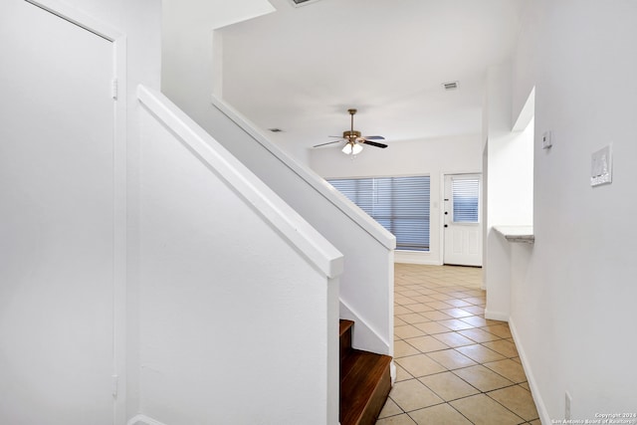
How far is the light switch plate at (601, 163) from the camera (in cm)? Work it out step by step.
Edge pixels: (601, 148), (601, 185)
True size ≈ 11.8 cm
Apparent size = 185 - 148 = 37 px
Focal length ≈ 330 px
Depth = focal length × true size / apparent size = 330 × 11.8 / 37 = 105.2 cm
